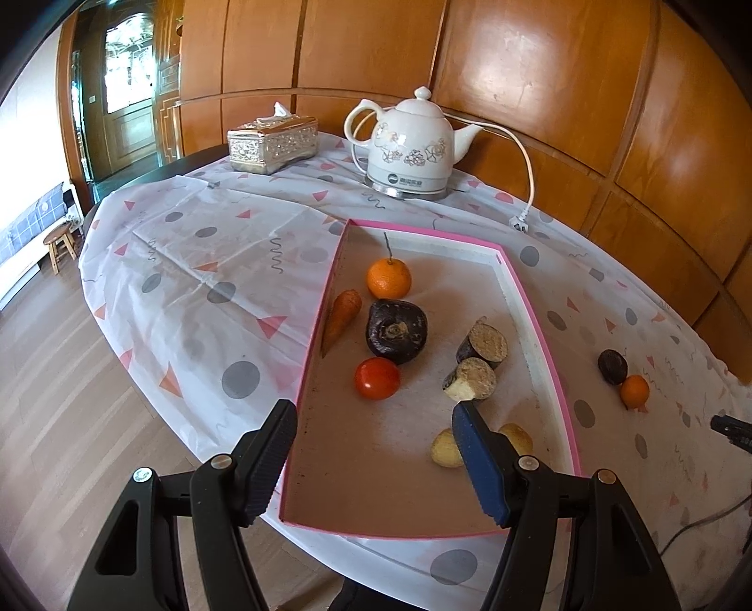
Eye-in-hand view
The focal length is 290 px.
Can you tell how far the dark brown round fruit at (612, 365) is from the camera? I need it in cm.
23.3 centimeters
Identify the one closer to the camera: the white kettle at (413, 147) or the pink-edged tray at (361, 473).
The pink-edged tray
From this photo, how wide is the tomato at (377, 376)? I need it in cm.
3.0 centimeters
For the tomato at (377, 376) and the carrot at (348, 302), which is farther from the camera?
The carrot
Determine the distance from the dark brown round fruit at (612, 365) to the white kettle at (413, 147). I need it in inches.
15.9 inches
